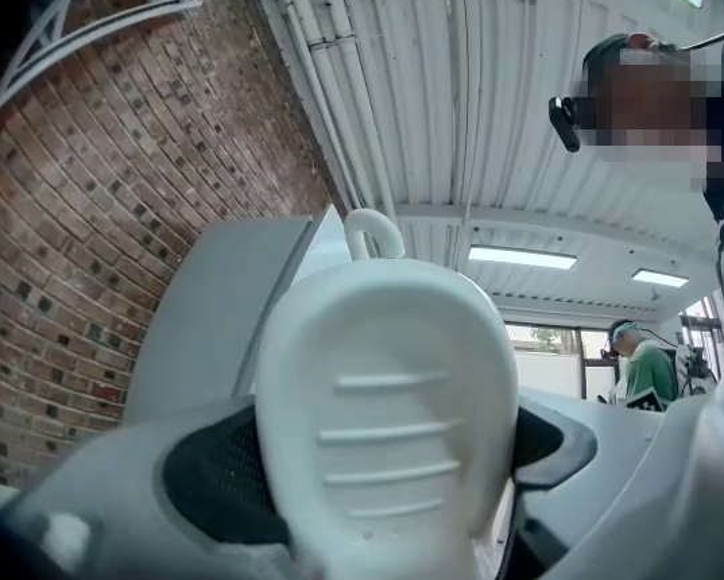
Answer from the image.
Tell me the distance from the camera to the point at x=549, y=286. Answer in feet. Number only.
7.5
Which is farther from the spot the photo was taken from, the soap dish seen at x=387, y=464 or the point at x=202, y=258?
point at x=202, y=258
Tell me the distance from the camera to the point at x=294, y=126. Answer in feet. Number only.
3.4
